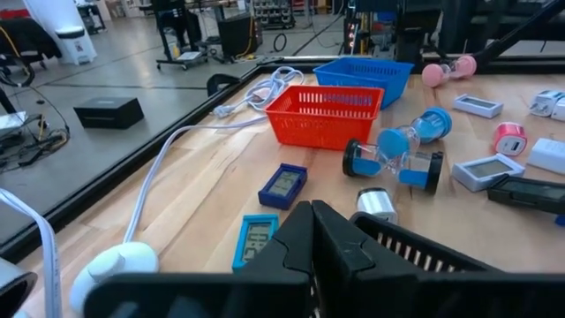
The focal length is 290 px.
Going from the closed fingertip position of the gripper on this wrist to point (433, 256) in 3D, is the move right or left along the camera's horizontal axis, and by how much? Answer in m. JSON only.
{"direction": "right", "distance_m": 0.089}

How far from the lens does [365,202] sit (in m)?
0.265

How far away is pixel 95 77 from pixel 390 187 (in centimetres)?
510.8

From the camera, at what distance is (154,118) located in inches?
109.83

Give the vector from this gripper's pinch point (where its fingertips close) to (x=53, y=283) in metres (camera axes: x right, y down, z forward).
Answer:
(-0.141, 0.050, 0.050)

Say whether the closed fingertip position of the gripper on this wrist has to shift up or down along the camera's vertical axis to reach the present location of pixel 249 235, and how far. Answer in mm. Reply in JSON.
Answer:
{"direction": "down", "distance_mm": 49}

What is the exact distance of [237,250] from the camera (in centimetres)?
24.8

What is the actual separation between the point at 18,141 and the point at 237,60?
8.999 feet

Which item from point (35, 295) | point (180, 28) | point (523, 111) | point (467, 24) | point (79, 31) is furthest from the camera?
point (79, 31)

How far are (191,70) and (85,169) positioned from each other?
2.479 metres

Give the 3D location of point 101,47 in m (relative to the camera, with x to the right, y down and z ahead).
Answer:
(-3.398, -2.112, 5.225)

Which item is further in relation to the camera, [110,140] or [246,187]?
[110,140]

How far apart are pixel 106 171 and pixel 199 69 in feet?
13.553

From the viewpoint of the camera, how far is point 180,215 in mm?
315

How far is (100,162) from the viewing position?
2.163 meters

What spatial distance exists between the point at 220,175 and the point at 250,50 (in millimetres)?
4462

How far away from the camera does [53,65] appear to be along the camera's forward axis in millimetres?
4983

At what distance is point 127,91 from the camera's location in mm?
3557

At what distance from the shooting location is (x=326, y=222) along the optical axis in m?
0.085

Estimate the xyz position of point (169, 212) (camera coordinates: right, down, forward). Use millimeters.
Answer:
(-130, 57, 321)

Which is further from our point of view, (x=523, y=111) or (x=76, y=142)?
(x=76, y=142)

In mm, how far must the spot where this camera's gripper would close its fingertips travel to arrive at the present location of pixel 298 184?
220

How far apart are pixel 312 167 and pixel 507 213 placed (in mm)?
207

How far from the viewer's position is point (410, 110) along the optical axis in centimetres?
48.2

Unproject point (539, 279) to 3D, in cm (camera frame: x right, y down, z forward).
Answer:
(3.2, 1.5, 3.5)

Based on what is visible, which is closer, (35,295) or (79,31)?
(35,295)

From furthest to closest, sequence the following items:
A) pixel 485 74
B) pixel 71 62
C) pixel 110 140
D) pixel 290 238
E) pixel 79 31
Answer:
pixel 71 62 → pixel 79 31 → pixel 110 140 → pixel 485 74 → pixel 290 238
